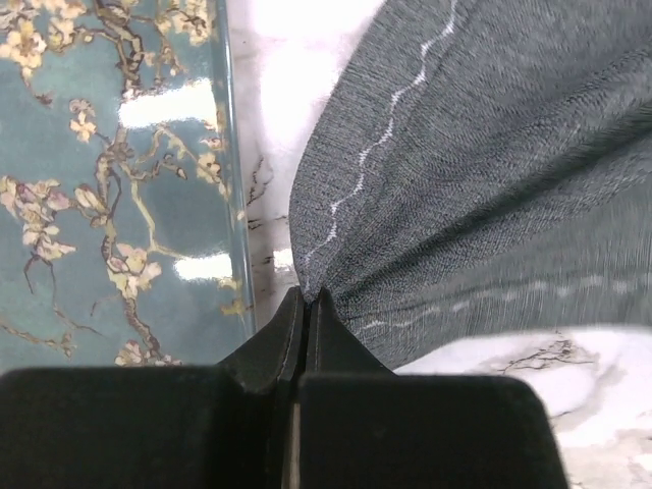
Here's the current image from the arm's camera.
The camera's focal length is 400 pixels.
Along the viewing direction, how far away is pixel (166, 283), in cm? Digits only. Answer: 17.4
Along the viewing direction, how far away is the floral tray seen at (232, 204), in cm? Digits only. Answer: 16.3
Along the viewing direction, how far away is pixel (381, 413), in cm? Digits only. Answer: 3.1
Along the viewing direction, how far away is pixel (121, 297), in cm? Digits only. Answer: 17.7
Along the viewing direction, how far away is pixel (147, 55), in cm? Digits only. Answer: 14.6
Along the viewing direction, how far away is pixel (627, 319), in cm? Digits only. Answer: 16.3
need distance the floral tray seen at (232, 204) to pixel (381, 413)
Answer in cm. Digits only. Answer: 14.2
Would you say pixel (57, 17) lies more than 7 cm from where the camera is? Answer: yes
